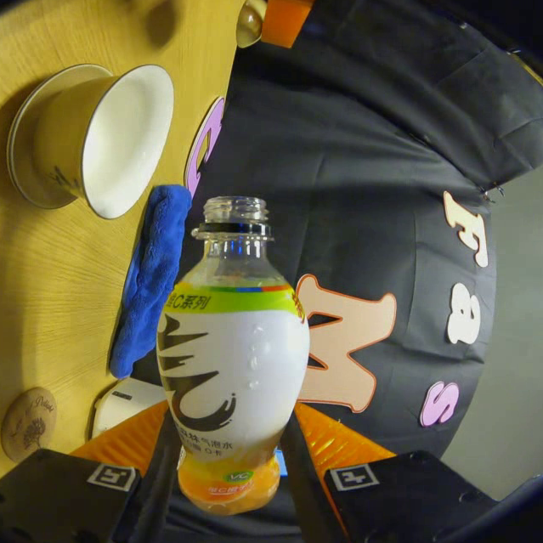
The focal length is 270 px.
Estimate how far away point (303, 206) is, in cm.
83.3
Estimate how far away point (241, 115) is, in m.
0.802
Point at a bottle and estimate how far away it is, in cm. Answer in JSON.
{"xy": [231, 324], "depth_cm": 8.3}
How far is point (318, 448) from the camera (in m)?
0.084
